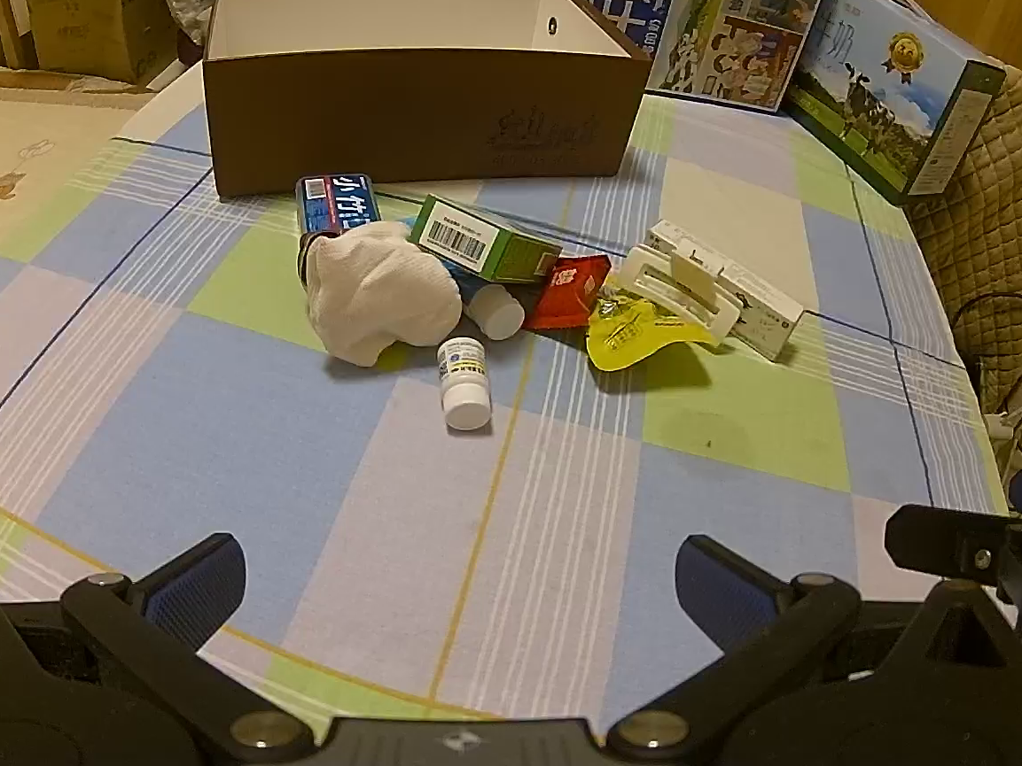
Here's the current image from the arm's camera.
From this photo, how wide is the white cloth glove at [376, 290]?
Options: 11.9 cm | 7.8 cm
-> 7.8 cm
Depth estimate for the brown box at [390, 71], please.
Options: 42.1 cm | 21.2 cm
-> 42.1 cm
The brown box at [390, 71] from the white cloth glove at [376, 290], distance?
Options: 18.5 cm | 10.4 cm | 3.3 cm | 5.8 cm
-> 18.5 cm
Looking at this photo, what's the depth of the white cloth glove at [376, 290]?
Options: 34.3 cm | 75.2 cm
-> 34.3 cm
